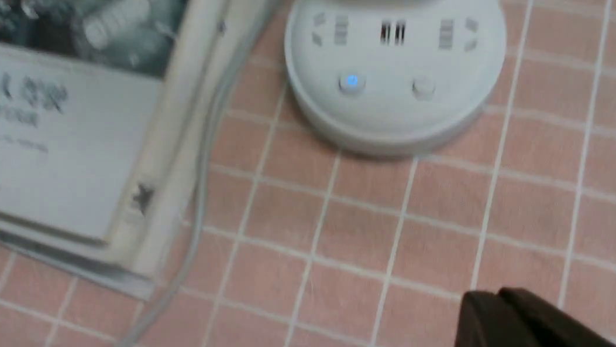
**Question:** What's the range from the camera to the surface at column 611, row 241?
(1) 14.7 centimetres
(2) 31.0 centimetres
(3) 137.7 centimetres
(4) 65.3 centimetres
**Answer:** (2) 31.0 centimetres

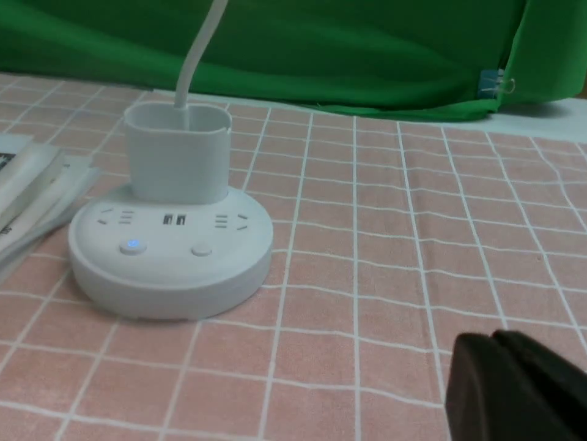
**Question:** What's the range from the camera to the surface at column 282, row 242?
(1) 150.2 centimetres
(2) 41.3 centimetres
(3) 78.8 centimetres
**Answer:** (2) 41.3 centimetres

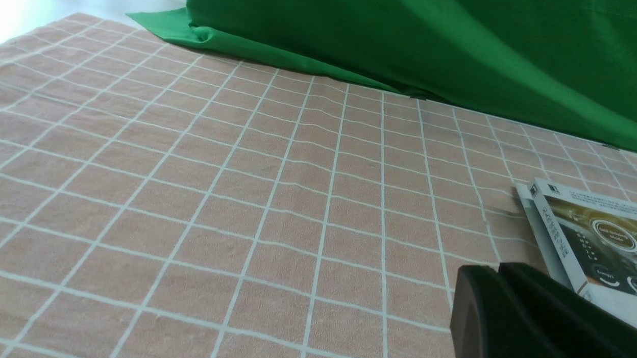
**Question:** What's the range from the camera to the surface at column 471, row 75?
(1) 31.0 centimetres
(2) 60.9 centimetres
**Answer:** (2) 60.9 centimetres

